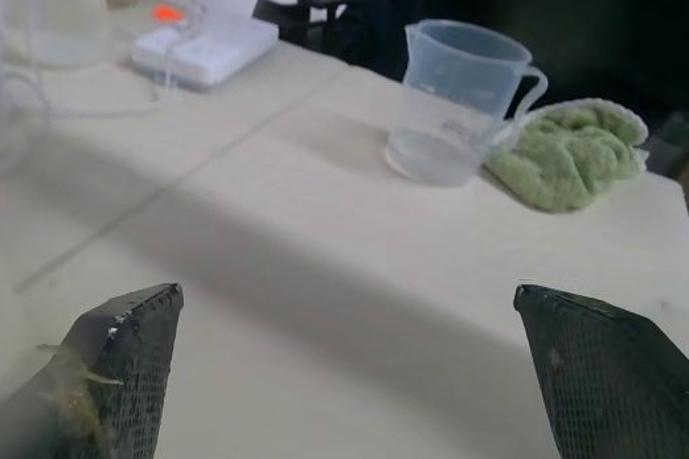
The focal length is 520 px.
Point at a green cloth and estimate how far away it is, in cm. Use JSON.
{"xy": [569, 154], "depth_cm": 43.8}
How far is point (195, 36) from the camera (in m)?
0.503
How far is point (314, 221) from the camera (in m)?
0.361
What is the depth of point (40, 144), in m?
0.375
